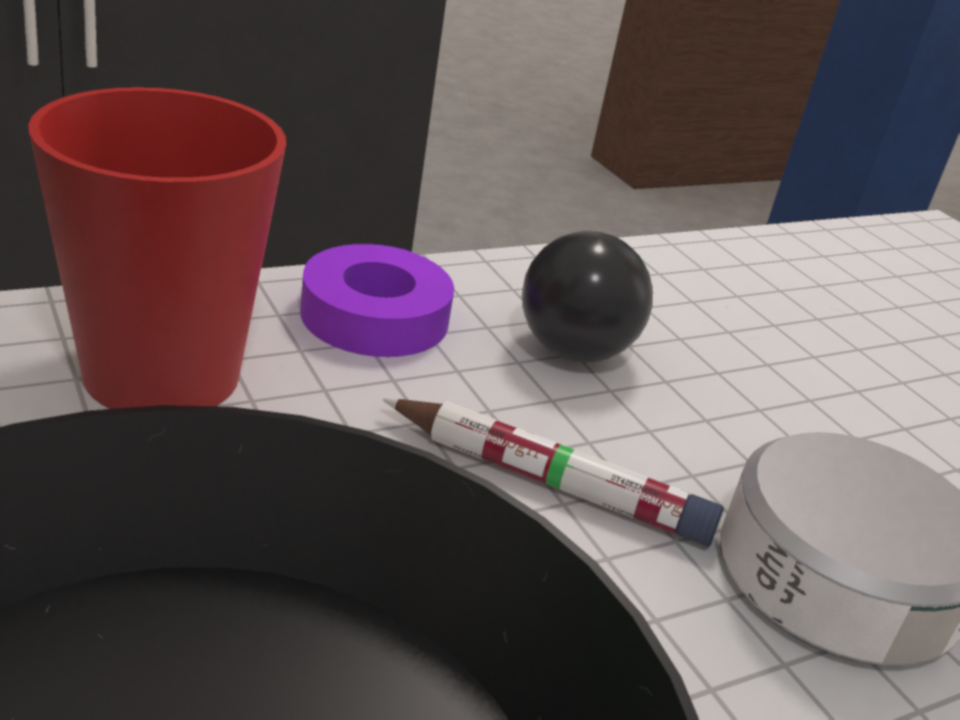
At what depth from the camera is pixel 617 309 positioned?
432 millimetres

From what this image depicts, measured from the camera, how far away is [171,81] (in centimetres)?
124.4

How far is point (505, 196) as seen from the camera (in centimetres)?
265.2

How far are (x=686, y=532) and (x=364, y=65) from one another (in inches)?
41.91

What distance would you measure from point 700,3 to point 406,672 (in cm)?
254.7

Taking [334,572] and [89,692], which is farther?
[334,572]

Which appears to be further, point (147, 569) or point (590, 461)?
point (590, 461)

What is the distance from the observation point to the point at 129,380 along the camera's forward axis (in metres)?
0.374

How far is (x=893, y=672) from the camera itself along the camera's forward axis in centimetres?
33.6

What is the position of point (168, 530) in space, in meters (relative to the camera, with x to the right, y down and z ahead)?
(-0.094, 0.051, 0.319)

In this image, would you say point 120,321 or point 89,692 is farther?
point 120,321

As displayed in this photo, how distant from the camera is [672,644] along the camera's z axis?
0.331m

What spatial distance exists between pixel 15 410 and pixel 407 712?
188 mm

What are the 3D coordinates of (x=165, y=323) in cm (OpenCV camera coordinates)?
(-10.7, -1.2, 35.9)

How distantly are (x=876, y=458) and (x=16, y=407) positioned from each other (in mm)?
307

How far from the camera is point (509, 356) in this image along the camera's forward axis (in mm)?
461

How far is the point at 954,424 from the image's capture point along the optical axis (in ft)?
1.548

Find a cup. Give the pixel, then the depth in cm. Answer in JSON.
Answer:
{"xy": [158, 237], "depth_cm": 33.7}
